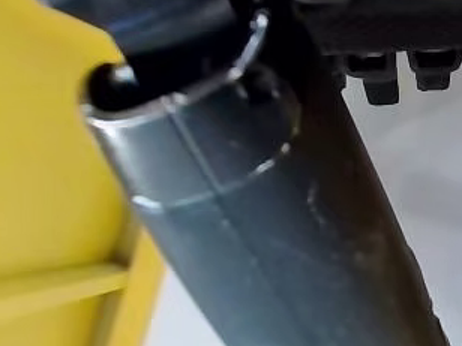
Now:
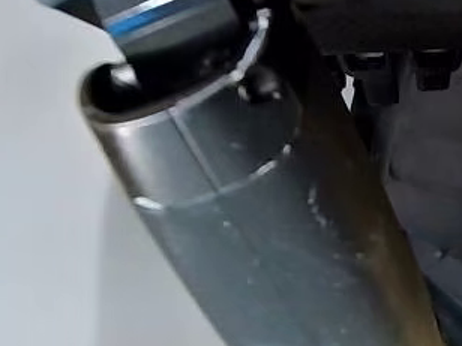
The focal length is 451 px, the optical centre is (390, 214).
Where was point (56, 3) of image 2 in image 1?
on the gripper
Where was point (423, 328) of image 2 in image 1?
on the gripper
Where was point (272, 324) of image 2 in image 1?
on the gripper
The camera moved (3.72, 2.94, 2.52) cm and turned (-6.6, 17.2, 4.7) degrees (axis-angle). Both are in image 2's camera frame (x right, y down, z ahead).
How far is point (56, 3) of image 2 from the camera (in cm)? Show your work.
In image 1: it moves with the camera, so can't triangulate
Estimated depth ≈ 4.7 cm
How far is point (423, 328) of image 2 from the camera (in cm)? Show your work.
In image 1: it moves with the camera, so can't triangulate
Estimated depth ≈ 6.7 cm
